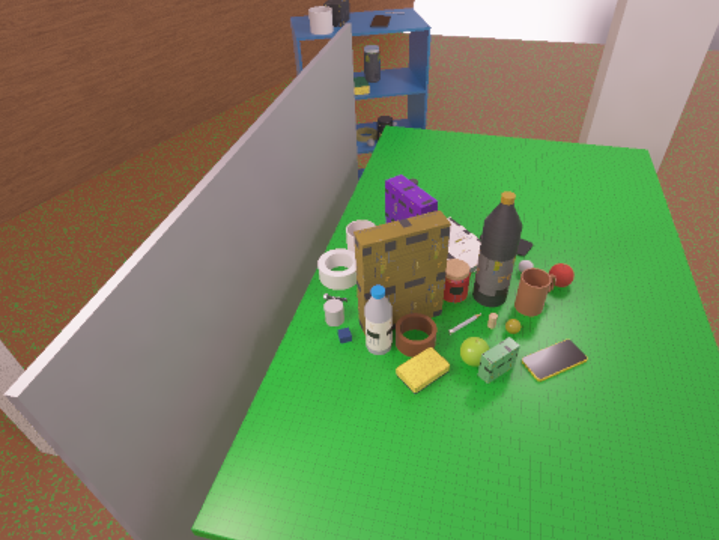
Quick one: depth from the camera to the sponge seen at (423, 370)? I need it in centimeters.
108.8 cm.
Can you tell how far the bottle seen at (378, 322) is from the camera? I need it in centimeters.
108.6 cm.
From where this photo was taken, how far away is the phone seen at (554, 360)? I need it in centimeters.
111.7 cm.
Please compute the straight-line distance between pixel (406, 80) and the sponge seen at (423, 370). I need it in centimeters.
156.6 cm.
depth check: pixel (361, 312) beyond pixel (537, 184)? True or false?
False.
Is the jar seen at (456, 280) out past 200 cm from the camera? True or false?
False.
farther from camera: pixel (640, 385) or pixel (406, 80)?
Pixel (406, 80).
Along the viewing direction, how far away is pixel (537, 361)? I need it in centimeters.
111.6 cm.
